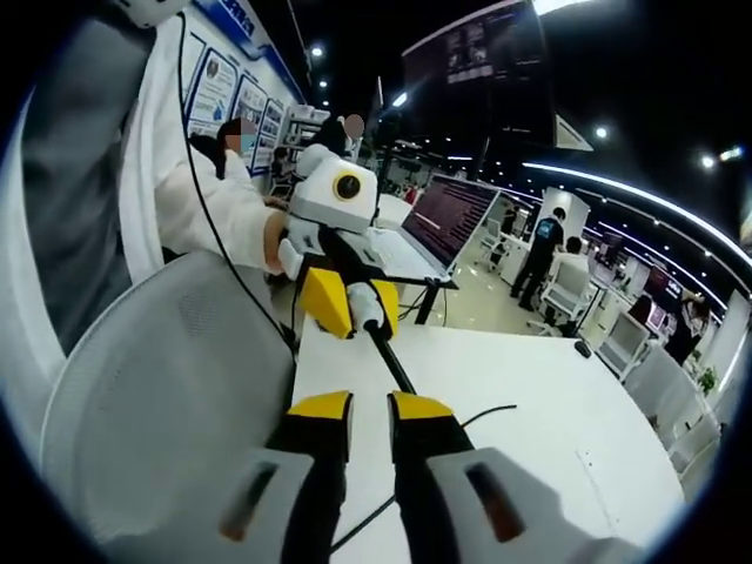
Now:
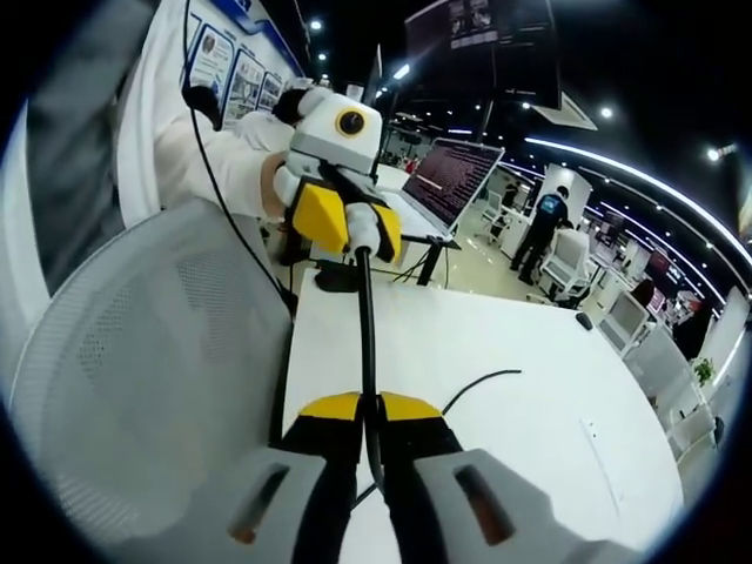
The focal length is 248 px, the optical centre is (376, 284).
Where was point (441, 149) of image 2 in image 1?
[439, 186]
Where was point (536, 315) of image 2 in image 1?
[534, 347]
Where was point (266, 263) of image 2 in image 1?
[268, 308]
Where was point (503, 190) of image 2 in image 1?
[502, 217]
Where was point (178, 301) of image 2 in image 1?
[186, 351]
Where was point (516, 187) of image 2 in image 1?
[515, 212]
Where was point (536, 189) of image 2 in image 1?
[534, 213]
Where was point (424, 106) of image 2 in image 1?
[423, 136]
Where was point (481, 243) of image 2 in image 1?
[480, 271]
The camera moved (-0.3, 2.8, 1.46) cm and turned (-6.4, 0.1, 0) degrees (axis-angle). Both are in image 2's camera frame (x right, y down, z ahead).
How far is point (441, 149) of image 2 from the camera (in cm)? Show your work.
In image 1: (439, 186)
Lens distortion: too large to triangulate
Depth by eye ≈ 64.5 cm
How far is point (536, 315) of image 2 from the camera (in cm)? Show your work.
In image 1: (534, 347)
Lens distortion: too large to triangulate
Depth by eye ≈ 67.8 cm
